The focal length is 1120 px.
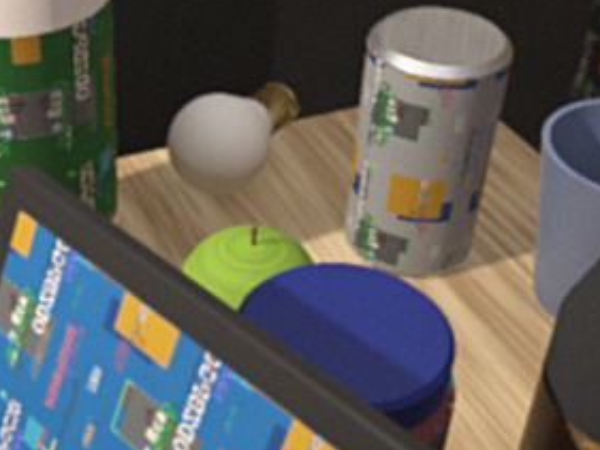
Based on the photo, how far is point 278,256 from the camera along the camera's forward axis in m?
0.490

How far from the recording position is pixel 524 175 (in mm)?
663

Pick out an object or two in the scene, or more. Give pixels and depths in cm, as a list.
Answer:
- can (425, 139): 52.7 cm
- bulb (227, 137): 58.9 cm

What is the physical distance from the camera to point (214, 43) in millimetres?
980

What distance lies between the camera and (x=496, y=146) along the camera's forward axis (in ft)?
2.252

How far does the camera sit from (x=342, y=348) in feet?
1.056

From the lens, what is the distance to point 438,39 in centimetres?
52.8

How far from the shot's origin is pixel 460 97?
51.4cm
